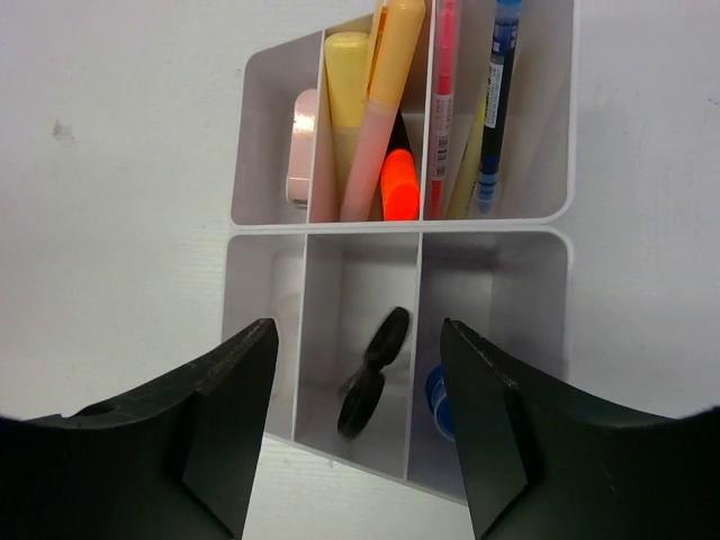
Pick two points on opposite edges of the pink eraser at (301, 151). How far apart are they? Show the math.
Physical size ~ 6.4 cm
Opposite edges: (296, 202), (308, 89)
Size in the image = sqrt((308 - 296)**2 + (202 - 89)**2) = 114 px
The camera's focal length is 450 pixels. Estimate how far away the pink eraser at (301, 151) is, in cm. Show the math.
Distance = focal length * physical size / size in the image = 450 * 6.4 / 114 = 25.3 cm
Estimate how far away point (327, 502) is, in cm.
27.7
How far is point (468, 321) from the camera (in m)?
0.267
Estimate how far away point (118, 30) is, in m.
0.322
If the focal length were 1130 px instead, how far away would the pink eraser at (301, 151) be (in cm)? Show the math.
Distance = focal length * physical size / size in the image = 1130 * 6.4 / 114 = 63.4 cm
